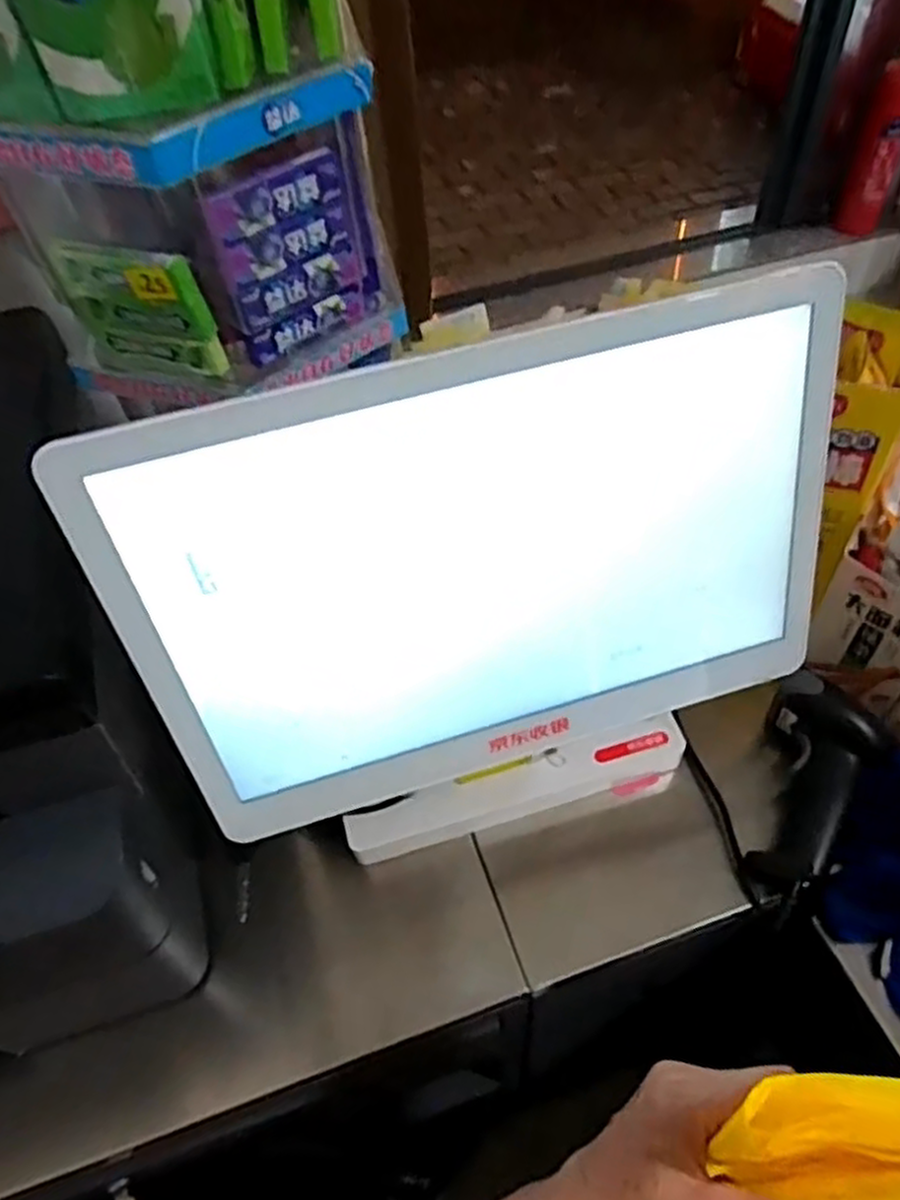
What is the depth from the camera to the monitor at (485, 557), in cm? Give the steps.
Opposite edges: (36, 485), (846, 292)
Actual size across the line of sight ~ 49.1 cm
Size in pixels = sqrt((846 - 36)**2 + (485 - 292)**2) = 833 px
Focal length ~ 770 px
Depth = focal length * actual size / size in pixels = 770 * 49.1 / 833 = 45.4 cm
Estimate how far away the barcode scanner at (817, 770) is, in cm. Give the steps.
Opposite edges: (851, 696), (750, 881)
Actual size across the line of sight ~ 15.2 cm
Size in pixels = sqrt((851 - 750)**2 + (881 - 696)**2) = 211 px
Depth = focal length * actual size / size in pixels = 770 * 15.2 / 211 = 55.5 cm
